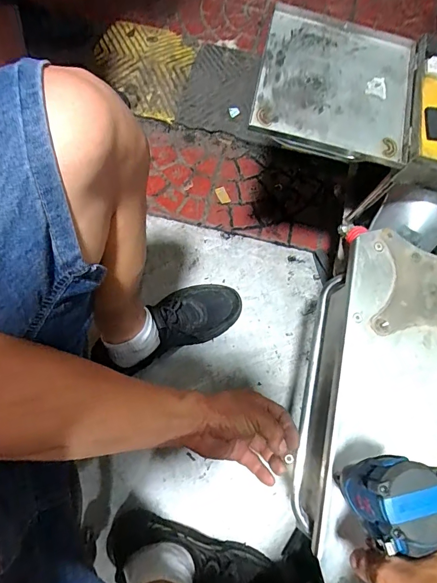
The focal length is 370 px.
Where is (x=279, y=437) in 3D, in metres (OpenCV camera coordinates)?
(0.071, 0.169, 0.434)

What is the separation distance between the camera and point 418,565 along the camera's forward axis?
256mm

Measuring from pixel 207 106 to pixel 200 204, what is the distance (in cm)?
28.4

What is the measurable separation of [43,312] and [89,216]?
94 millimetres

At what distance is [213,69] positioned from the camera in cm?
93.9

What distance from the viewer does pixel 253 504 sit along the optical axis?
0.65m

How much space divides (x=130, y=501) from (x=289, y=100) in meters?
0.67

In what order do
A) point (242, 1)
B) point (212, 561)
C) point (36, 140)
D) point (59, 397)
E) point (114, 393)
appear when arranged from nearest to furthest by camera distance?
point (36, 140) → point (59, 397) → point (114, 393) → point (212, 561) → point (242, 1)

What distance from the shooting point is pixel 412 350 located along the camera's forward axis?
0.46 m

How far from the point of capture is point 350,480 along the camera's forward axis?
12.72 inches

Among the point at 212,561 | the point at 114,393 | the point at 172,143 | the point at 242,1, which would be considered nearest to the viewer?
the point at 114,393

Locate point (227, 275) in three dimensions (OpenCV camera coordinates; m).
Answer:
(0.018, -0.032, 0.759)

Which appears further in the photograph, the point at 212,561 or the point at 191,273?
the point at 191,273

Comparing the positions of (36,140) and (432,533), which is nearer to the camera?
(36,140)

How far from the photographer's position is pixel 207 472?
656mm

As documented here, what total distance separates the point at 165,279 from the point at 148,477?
36.1 cm

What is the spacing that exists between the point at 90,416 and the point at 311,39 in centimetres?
53.5

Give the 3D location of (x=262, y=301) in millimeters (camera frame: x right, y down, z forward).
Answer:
(88, 19, 749)

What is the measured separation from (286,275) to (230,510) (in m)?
0.45

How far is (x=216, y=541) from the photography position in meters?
0.62

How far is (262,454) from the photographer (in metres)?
0.49

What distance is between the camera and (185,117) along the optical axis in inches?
35.48
